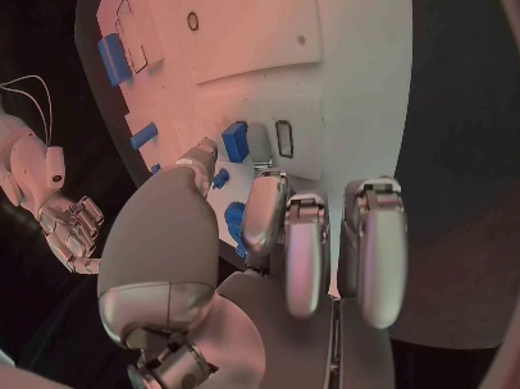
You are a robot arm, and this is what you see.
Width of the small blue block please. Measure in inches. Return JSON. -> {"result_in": 0.7}
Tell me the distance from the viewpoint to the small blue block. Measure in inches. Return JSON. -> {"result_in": 5.2}
